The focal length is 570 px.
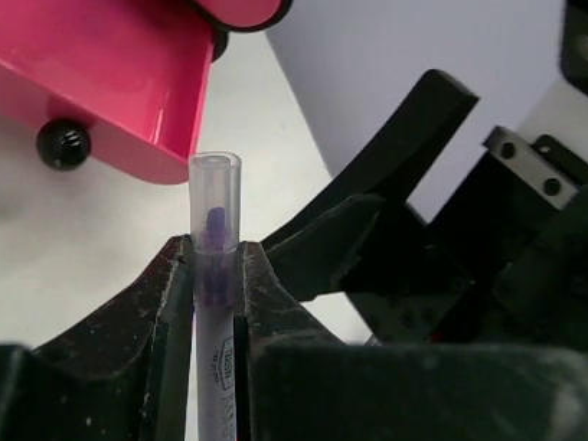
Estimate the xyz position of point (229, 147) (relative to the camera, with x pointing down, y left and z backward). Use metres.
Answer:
(-0.073, 0.065, -0.561)

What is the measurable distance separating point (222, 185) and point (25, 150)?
0.29 metres

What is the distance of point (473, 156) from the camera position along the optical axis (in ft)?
2.25

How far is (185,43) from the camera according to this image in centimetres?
40.2

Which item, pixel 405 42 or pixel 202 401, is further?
pixel 405 42

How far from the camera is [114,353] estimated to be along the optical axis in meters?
0.07

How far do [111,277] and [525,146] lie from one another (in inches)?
11.73

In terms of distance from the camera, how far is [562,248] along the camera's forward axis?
18.5cm

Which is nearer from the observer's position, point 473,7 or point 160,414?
point 160,414

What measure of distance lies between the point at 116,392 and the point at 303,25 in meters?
0.72

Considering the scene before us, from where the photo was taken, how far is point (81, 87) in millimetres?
336

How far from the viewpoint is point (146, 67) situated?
15.10 inches

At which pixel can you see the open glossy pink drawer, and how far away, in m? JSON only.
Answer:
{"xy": [61, 41], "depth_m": 0.331}

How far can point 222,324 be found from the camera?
6.02 inches

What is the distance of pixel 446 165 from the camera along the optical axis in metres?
0.70

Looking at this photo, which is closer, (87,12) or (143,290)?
(143,290)

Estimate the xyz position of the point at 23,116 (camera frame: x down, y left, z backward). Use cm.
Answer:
(-5.9, 15.2, -30.2)

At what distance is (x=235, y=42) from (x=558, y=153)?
1.608 ft
